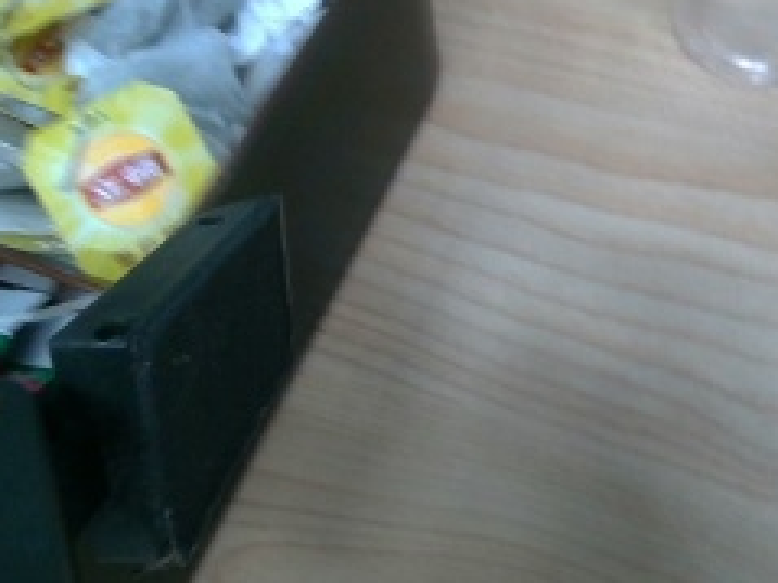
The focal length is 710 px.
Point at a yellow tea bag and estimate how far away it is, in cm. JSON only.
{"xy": [118, 161], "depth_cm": 11.9}
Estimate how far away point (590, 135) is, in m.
0.185
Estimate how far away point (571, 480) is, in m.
0.142
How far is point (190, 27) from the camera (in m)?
0.152
